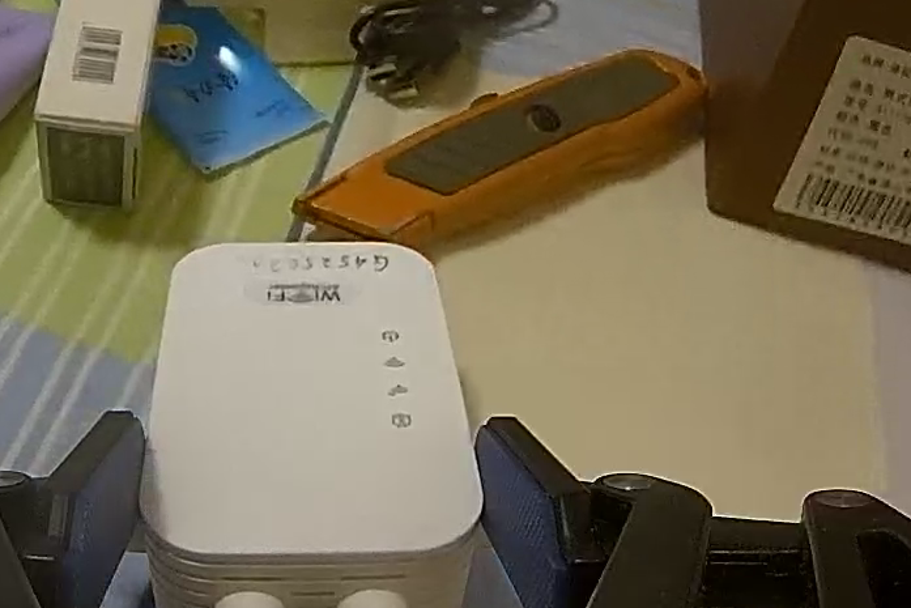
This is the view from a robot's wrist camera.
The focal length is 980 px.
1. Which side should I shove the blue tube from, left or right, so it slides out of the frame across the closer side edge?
right
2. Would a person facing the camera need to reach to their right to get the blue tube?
yes
